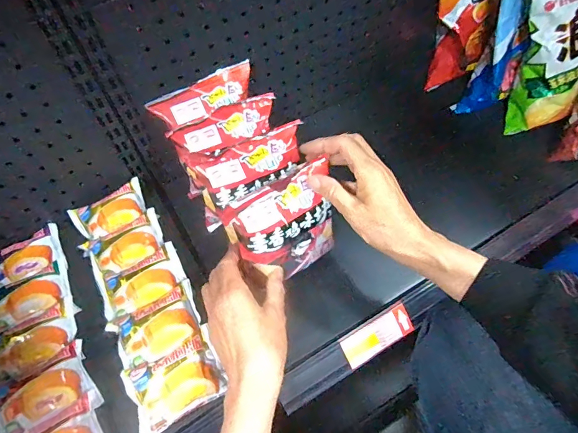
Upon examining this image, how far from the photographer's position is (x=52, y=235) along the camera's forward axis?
0.539 m

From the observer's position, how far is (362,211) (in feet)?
1.229

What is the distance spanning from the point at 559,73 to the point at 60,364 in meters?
0.714

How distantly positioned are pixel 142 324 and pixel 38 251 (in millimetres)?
200

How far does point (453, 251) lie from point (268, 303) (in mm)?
183

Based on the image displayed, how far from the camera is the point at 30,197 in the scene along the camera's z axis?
20.03 inches

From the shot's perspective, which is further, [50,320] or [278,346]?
[50,320]

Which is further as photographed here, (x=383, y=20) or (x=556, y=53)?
(x=383, y=20)

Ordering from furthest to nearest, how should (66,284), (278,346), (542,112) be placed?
(542,112) → (66,284) → (278,346)

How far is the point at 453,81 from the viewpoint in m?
0.654

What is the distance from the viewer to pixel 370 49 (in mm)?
625

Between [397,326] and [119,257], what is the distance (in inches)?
14.10

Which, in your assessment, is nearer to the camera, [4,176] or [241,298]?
[241,298]

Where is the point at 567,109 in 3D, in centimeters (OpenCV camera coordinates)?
(39.5, -15.1, 55.4)

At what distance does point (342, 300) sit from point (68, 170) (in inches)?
15.52

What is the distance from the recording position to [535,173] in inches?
24.23

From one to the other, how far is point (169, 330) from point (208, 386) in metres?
0.079

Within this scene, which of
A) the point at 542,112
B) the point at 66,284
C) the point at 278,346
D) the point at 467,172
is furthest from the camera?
the point at 467,172

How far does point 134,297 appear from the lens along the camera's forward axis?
468 mm

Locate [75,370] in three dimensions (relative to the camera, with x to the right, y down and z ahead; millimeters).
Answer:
(-233, 168, 427)

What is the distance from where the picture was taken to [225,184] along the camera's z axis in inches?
16.85

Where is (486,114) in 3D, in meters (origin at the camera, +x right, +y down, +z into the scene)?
(0.317, -0.164, 0.626)

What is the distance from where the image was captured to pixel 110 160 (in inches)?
21.16
